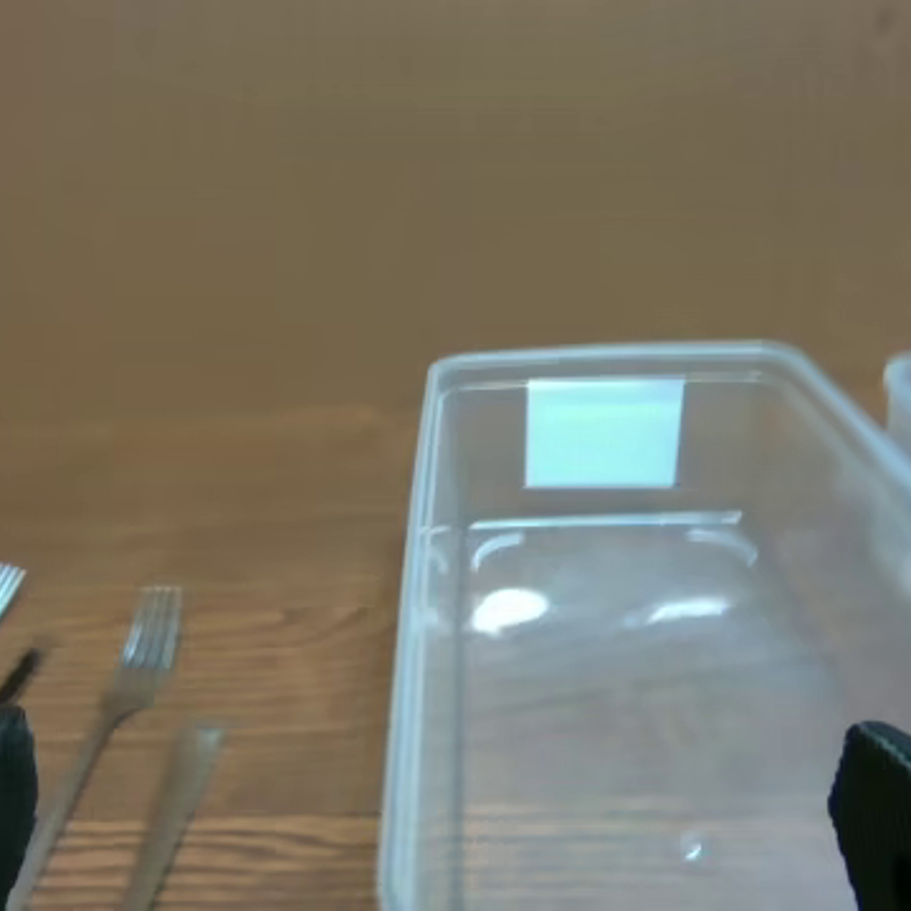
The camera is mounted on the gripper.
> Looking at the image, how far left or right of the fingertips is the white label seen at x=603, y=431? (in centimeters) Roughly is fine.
Maybe 9 cm to the right.
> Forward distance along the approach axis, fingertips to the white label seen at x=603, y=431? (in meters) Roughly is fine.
Approx. 0.33 m.
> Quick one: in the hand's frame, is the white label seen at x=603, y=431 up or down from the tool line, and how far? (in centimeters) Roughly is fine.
It's 11 cm down in the gripper's frame.
